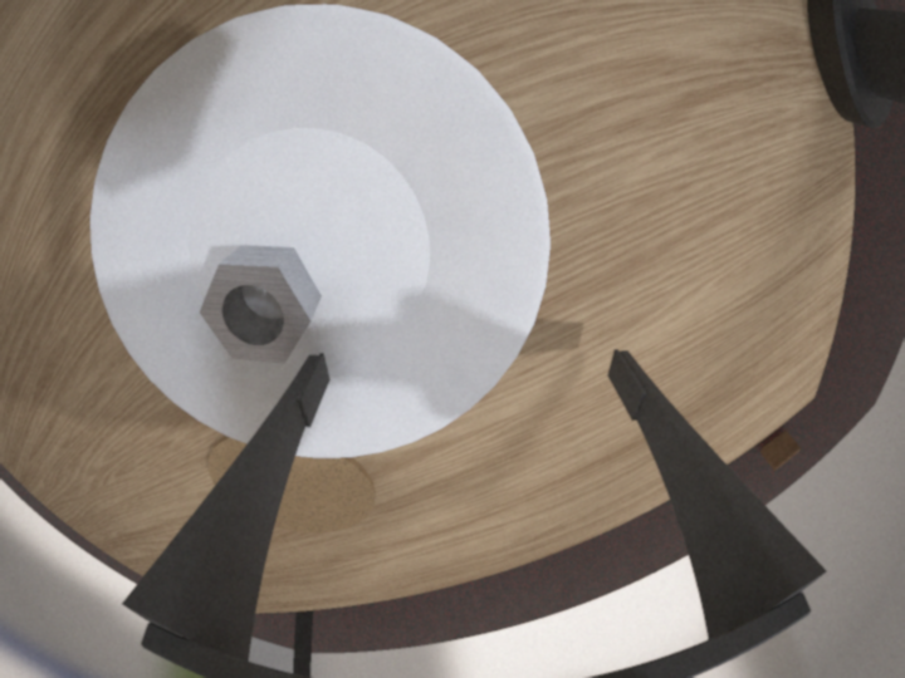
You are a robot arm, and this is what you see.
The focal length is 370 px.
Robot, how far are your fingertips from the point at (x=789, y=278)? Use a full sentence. The separation between the fingertips and the point at (x=789, y=278) measures 18.7 centimetres.
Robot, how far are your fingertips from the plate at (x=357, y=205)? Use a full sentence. The separation between the fingertips and the plate measures 6.5 centimetres.
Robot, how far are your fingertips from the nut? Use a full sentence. The separation between the fingertips and the nut measures 7.6 centimetres.
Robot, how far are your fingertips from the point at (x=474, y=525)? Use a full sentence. The separation between the fingertips and the point at (x=474, y=525) measures 13.9 centimetres.
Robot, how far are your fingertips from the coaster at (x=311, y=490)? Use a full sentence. The separation between the fingertips and the coaster measures 11.3 centimetres.
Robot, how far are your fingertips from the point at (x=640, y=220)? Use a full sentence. The separation between the fingertips and the point at (x=640, y=220) measures 8.2 centimetres.
